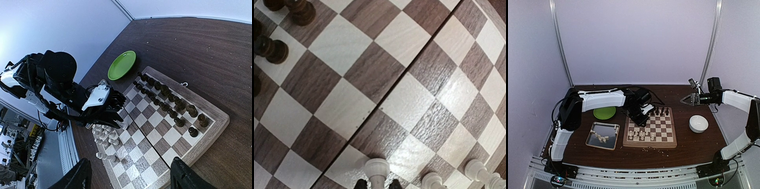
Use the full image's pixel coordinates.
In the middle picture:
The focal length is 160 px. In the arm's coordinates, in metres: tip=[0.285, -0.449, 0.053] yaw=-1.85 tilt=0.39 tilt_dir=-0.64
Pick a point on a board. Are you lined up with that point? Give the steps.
Board: pixel (376, 73)
Where the gripper would land: (378, 186)
Gap right in the image ≈ 0.002 m
Gap up in the image ≈ 0.070 m
Image right, in the arm's axes = (cos(yaw), sin(yaw)) = (cos(-1.85), sin(-1.85)) = (-0.276, -0.961)
Image up, in the arm's axes = (-sin(yaw), cos(yaw)) = (0.961, -0.276)
Move = gap right × image right + gap up × image up = 0.002 × (-0.276, -0.961) + 0.070 × (0.961, -0.276) = (0.067, -0.021) m
Goal = tip + move = (0.285, -0.449) + (0.067, -0.021) = (0.352, -0.470) m
Distance to move = √(0.067² + (-0.021)²) = 0.070 m
Lined up (within 0.02 m)? 0.070 ≥ 0.02, so no
